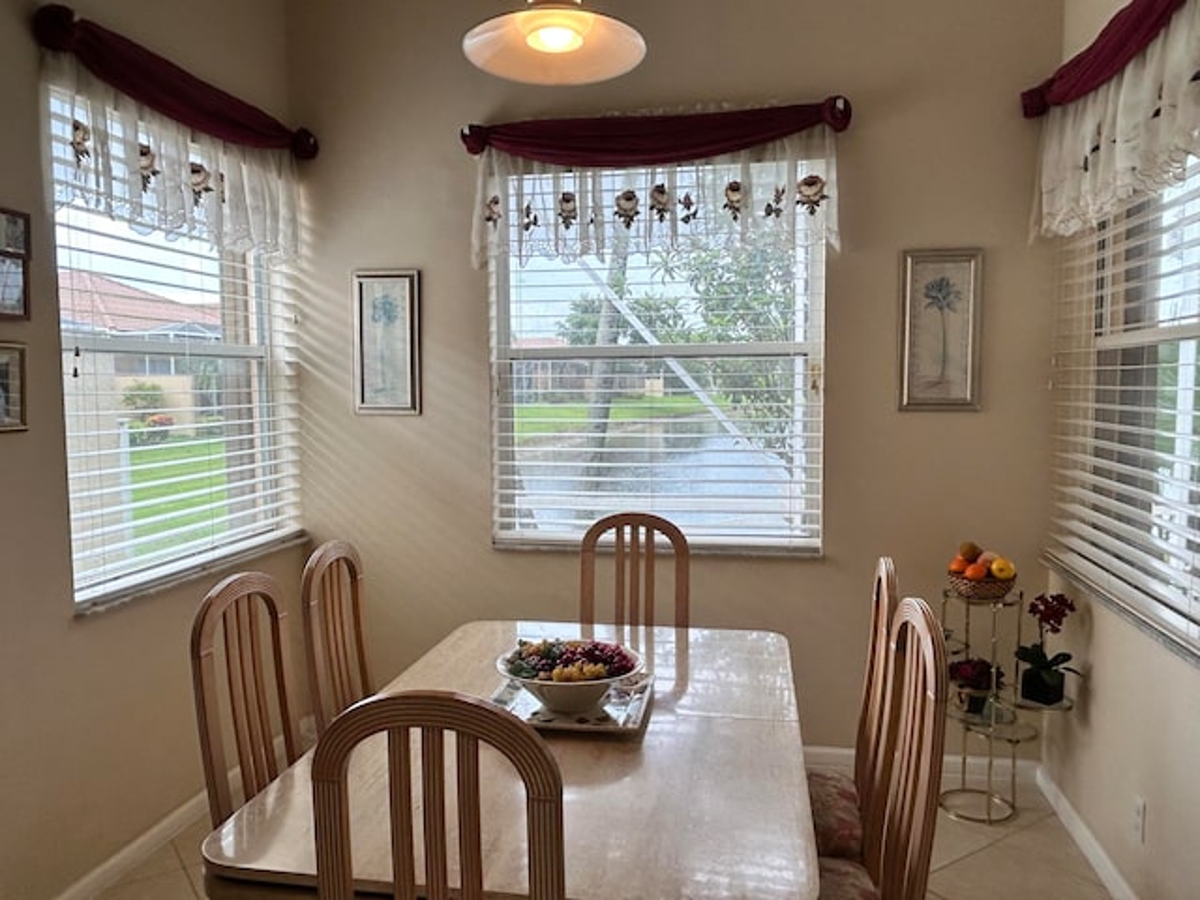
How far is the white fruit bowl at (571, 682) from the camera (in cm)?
179.0
